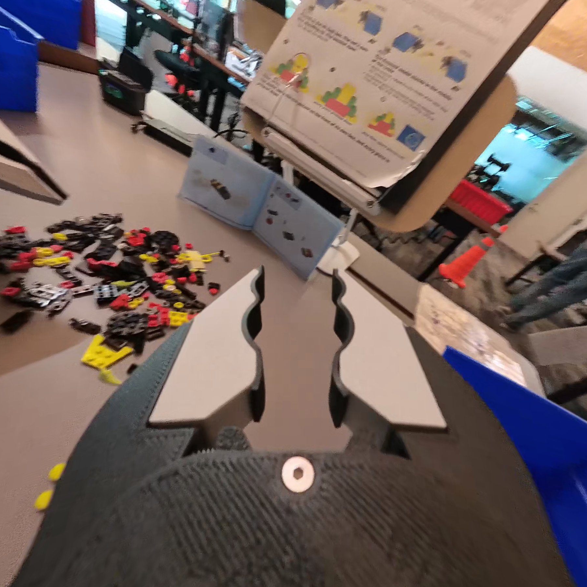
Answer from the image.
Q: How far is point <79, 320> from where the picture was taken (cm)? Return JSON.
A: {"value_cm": 23.0}
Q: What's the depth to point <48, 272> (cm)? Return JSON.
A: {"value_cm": 25.0}
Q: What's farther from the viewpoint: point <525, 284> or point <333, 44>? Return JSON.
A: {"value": "point <525, 284>"}
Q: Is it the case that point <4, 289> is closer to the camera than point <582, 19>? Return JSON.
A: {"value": true}
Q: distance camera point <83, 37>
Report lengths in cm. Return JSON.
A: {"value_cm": 71.1}
